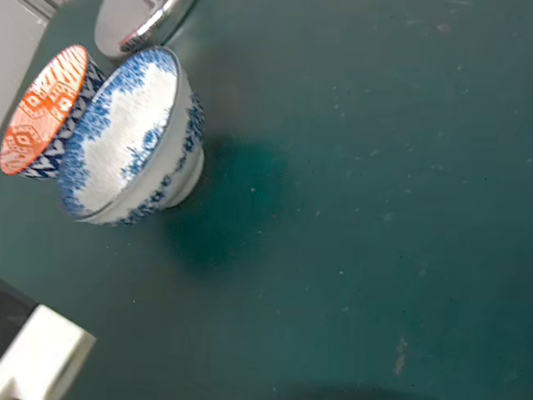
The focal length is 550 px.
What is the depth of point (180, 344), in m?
0.307
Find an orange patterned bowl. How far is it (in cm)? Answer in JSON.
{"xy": [49, 111], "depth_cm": 46.8}
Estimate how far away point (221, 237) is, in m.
0.326
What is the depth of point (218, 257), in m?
0.320
